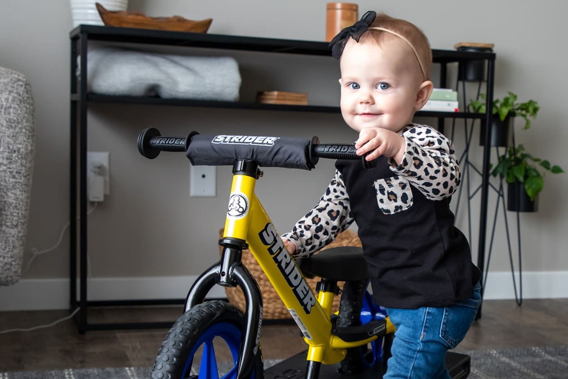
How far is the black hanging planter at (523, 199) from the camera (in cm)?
269.1
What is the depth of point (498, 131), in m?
2.58
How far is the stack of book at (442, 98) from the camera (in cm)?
242.0
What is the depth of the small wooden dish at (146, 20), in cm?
211.1
